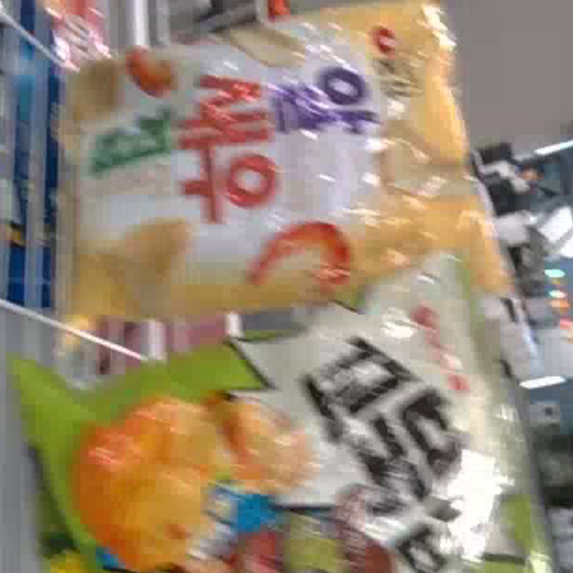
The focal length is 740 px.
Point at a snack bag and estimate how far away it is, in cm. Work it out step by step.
Position in the image: (270, 167)
Edges: (69, 202), (464, 130)
Span in pixels = √((464 − 69)² + (202 − 130)²) = 402 px
Physical span ≈ 20.7 cm
Depth = focal length × physical span ÷ span in pixels = 740 × 20.7 ÷ 402 = 38.1 cm
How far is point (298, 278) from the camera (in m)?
0.362
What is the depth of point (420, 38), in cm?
40.2
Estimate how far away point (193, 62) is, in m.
0.389
